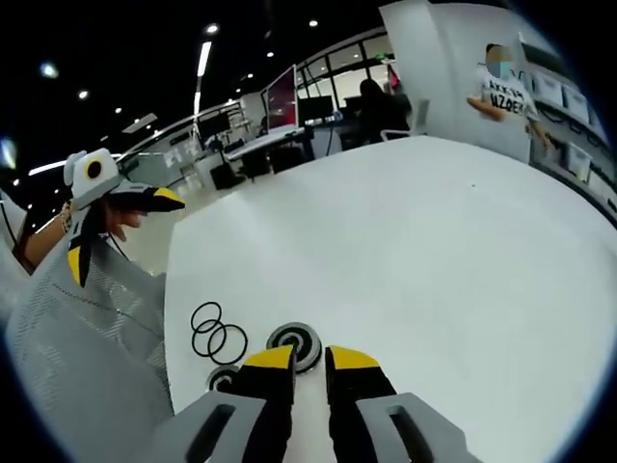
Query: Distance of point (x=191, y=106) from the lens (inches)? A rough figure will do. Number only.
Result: 138
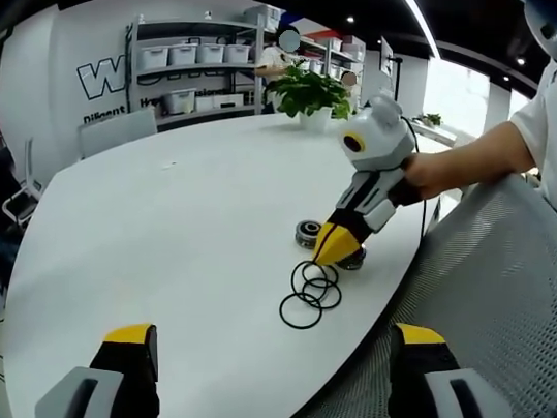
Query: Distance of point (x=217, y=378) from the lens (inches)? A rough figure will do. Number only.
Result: 5
